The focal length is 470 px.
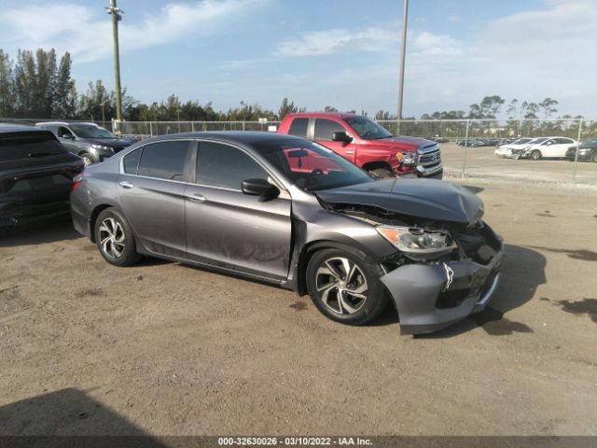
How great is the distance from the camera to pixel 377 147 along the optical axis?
30.6 ft

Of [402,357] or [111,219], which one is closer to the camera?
[402,357]

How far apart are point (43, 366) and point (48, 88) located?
5421cm

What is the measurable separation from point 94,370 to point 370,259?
2207 millimetres

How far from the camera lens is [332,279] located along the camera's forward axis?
397cm

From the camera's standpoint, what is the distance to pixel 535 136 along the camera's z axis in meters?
20.0

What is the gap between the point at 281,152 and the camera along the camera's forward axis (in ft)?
15.5

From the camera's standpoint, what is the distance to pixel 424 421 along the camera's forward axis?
2748mm

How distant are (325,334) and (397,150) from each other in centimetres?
613

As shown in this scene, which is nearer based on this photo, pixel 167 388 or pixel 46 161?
pixel 167 388

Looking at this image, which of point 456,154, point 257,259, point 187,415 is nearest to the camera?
point 187,415

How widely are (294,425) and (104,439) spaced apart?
1.08 m

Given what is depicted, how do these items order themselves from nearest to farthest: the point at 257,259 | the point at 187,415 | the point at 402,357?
the point at 187,415 < the point at 402,357 < the point at 257,259

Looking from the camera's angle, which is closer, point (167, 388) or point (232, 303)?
point (167, 388)

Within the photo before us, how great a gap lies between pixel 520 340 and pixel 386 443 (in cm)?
172

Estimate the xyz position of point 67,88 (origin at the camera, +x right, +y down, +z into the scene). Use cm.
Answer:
(-2508, -1474, 5053)

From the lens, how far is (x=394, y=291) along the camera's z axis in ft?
11.7

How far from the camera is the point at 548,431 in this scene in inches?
104

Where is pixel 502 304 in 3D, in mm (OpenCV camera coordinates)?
(1893, 749, 4320)

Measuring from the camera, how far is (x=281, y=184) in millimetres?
4328

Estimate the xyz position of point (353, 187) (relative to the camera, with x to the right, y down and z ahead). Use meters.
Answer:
(0.53, -0.36, 4.52)

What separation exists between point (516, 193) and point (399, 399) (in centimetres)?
1012

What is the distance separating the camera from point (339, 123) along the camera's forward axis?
9.73 m
